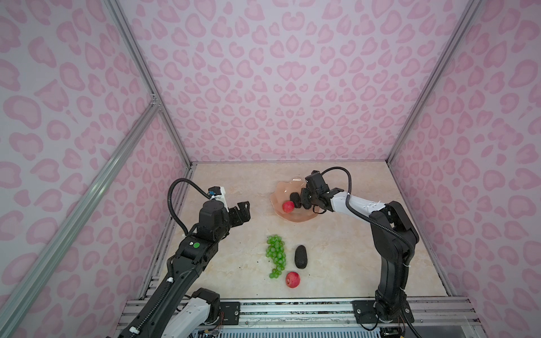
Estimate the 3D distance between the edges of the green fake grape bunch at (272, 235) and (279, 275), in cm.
15.5
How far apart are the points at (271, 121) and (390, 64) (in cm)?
56.4
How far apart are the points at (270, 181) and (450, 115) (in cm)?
83.2
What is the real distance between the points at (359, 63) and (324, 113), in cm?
25.3
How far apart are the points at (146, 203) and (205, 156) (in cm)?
43.3
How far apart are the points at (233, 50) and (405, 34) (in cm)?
65.5
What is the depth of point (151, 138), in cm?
93.9
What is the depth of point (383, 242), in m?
0.53
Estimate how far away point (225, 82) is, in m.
0.92
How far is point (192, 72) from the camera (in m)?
0.89
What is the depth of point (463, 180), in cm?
79.5
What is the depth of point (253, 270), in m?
0.85
